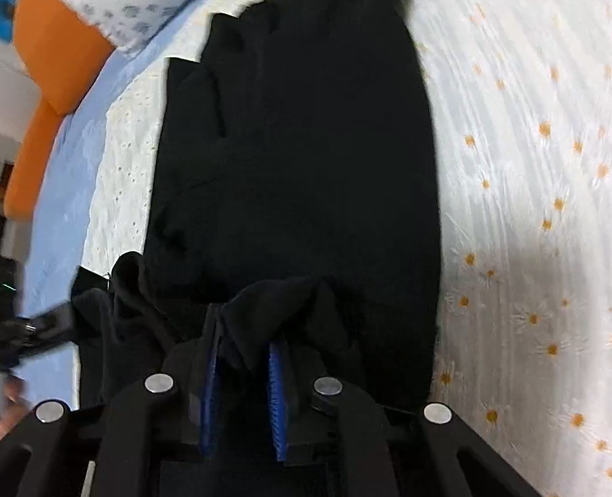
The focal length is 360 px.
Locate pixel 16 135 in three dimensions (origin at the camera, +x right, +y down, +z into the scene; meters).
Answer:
(-1.143, -0.439, 1.011)

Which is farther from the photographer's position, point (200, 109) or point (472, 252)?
point (200, 109)

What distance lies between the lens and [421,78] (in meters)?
0.19

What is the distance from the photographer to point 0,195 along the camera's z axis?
148.6 cm

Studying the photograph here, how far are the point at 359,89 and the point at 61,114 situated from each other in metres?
1.18

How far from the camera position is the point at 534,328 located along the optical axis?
13.4cm

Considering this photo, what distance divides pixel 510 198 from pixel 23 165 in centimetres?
122.4

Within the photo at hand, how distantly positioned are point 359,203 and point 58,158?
1074 mm

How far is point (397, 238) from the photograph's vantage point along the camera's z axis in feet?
0.56

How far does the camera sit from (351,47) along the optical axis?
0.21 metres

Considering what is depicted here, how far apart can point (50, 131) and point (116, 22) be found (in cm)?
60.5

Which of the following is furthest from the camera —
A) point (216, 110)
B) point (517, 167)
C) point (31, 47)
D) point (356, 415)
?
point (31, 47)

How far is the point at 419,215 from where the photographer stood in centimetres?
17.3

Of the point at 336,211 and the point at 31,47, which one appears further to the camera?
the point at 31,47

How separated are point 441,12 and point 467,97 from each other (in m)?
0.07

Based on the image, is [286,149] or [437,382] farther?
[286,149]

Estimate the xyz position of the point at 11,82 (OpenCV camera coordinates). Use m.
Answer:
(-1.210, -0.689, 0.976)

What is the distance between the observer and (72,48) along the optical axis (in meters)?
0.70

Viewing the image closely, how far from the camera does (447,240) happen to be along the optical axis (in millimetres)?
171

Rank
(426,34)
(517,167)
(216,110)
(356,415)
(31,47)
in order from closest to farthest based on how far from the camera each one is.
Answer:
(356,415) < (517,167) < (426,34) < (216,110) < (31,47)

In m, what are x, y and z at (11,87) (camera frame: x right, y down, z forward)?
(-1.207, -0.664, 0.981)

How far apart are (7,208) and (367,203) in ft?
3.76

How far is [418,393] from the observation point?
0.15 m
